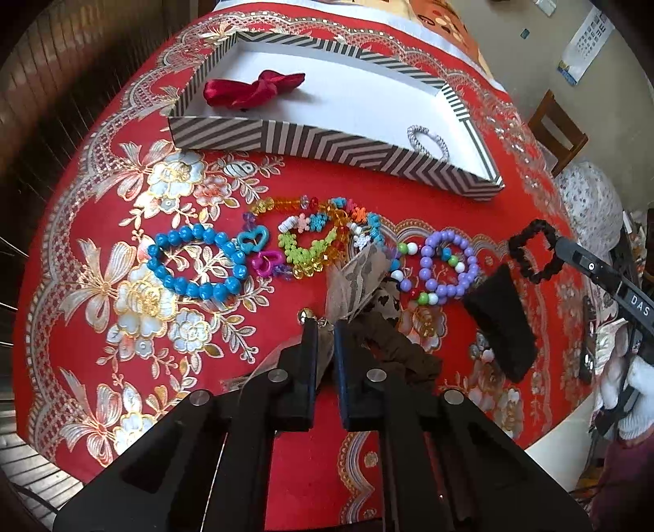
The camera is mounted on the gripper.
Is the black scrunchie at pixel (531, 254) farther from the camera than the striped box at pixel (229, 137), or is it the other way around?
the black scrunchie

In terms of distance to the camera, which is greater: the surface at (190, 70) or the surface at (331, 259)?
the surface at (190, 70)

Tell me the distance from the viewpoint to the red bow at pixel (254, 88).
18.3 cm

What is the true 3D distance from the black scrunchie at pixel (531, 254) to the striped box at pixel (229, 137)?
37.0 cm

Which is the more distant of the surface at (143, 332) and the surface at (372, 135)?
the surface at (372, 135)

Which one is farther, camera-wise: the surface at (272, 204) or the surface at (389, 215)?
the surface at (389, 215)

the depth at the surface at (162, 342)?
13.1 cm

